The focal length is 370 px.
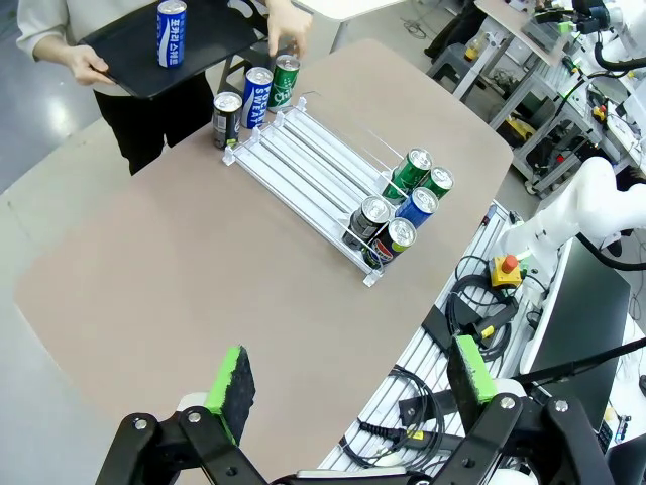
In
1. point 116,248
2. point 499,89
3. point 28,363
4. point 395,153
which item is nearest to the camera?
point 116,248

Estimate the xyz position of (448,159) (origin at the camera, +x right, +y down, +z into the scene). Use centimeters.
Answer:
(32.5, -22.4, 88.6)

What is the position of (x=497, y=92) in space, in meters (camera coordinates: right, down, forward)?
(1.526, -1.340, 2.747)

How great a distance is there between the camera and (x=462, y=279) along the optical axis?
91.7 centimetres

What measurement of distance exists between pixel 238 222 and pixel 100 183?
127.2 centimetres

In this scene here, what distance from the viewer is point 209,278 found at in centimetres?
59.8

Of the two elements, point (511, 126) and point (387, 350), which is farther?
point (511, 126)

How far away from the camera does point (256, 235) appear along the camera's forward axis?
25.72 inches

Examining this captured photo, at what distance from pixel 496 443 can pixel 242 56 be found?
192.1 centimetres

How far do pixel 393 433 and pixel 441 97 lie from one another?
36.30 inches

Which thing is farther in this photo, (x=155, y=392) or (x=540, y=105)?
(x=540, y=105)

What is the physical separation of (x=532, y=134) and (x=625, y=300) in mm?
1475

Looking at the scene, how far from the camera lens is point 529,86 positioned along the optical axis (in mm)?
1870

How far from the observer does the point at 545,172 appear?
2227mm

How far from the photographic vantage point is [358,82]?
0.917 meters

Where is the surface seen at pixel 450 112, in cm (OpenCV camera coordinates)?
(37.6, -39.1, 97.9)

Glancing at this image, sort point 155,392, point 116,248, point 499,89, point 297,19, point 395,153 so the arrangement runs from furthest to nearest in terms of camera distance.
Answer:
point 499,89, point 395,153, point 297,19, point 116,248, point 155,392

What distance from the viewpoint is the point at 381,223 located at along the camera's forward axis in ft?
1.919

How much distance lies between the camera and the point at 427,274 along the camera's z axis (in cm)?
72.2

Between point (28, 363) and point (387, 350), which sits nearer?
point (387, 350)

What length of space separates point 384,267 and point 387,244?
7.1cm

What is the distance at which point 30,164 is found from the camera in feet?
4.692

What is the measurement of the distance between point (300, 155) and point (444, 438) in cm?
68.9
